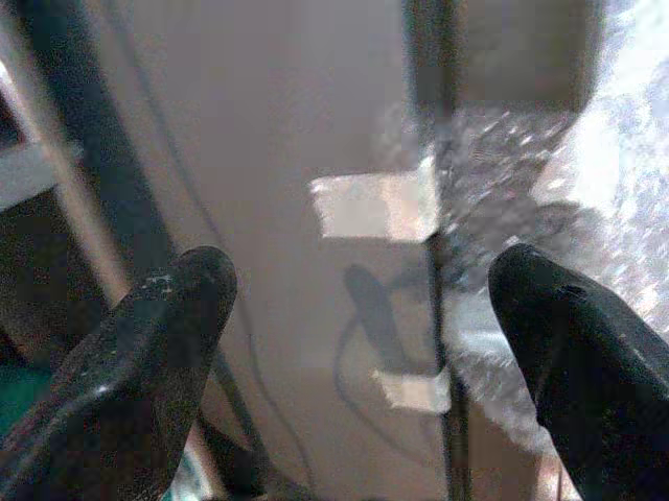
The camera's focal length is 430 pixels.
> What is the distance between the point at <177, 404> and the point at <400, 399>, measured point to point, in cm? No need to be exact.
~23 centimetres
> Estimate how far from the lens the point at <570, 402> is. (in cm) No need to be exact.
~7 centimetres
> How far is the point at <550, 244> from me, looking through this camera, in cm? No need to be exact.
~16 centimetres
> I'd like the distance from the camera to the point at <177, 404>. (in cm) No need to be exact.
~7 centimetres
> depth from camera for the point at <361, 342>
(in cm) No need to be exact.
~26 centimetres
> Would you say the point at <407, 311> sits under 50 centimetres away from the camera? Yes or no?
yes
